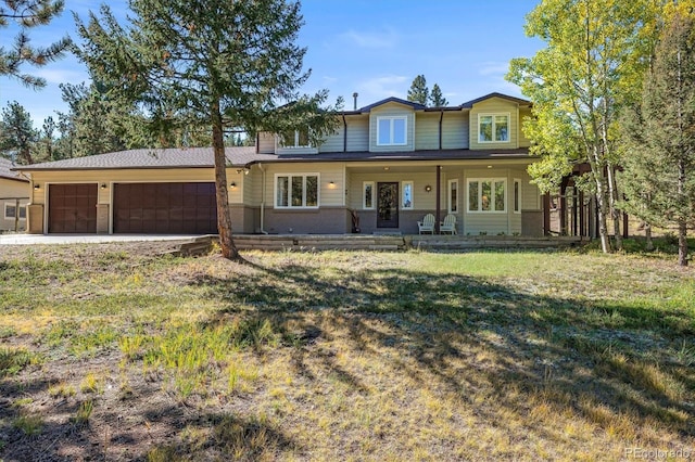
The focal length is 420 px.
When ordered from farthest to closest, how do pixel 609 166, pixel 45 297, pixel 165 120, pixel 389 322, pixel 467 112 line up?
pixel 467 112 → pixel 609 166 → pixel 165 120 → pixel 45 297 → pixel 389 322

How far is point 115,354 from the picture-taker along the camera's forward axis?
397cm

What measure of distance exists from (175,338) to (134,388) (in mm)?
1007

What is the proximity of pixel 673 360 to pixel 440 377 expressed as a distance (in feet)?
7.79

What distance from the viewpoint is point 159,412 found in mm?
2959

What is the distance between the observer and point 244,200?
15219 millimetres

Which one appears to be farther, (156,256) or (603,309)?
(156,256)

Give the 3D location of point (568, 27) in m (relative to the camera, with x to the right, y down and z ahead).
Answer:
(5.87, -5.41, 11.05)

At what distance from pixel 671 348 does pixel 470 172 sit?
1155 cm

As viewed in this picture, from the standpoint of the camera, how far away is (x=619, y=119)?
34.3 feet

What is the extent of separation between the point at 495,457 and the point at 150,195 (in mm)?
16329

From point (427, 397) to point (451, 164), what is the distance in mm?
12119

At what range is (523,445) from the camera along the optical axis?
108 inches

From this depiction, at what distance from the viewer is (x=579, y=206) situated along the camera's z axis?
15945mm

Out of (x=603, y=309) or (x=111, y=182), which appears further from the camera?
(x=111, y=182)

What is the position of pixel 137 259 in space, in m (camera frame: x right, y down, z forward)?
(-4.45, 0.61, 8.80)

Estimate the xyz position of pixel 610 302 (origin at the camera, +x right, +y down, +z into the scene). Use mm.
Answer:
(3799, 1026, 6000)

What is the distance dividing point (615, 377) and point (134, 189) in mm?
16863

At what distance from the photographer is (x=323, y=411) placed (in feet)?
10.0

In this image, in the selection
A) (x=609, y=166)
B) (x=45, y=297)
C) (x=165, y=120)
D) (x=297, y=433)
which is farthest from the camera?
(x=609, y=166)

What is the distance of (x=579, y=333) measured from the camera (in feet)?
15.3

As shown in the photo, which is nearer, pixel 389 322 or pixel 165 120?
pixel 389 322

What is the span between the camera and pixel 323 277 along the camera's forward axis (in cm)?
782
